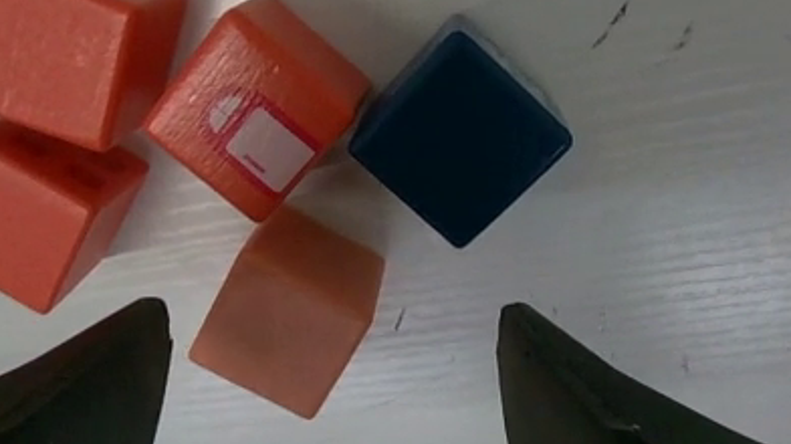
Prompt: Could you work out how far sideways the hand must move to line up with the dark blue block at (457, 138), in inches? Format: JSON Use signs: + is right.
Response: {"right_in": 0.9}

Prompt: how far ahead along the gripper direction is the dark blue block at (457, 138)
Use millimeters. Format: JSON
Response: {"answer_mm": 20}

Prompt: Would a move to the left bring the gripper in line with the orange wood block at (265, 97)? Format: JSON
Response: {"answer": true}

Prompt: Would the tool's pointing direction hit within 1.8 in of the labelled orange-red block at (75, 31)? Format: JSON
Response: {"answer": false}

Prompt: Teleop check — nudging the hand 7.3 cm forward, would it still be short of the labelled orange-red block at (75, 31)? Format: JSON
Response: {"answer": false}

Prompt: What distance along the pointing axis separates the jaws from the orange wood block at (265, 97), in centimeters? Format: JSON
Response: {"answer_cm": 2.5}

